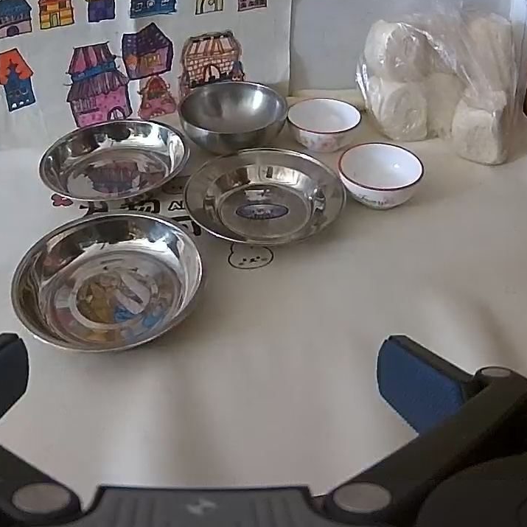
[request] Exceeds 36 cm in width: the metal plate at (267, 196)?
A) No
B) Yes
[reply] A) No
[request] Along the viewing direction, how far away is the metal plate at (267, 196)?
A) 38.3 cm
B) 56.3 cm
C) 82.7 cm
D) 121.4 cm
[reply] B) 56.3 cm
